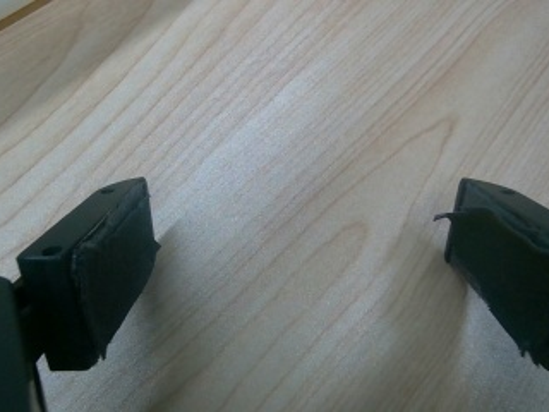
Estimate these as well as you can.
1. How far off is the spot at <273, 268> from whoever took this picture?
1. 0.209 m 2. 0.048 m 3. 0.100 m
3
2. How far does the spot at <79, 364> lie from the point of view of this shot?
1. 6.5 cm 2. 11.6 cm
1
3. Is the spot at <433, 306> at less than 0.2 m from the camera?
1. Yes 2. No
1
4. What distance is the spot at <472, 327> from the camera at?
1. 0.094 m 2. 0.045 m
1
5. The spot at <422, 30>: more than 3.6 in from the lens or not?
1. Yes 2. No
1
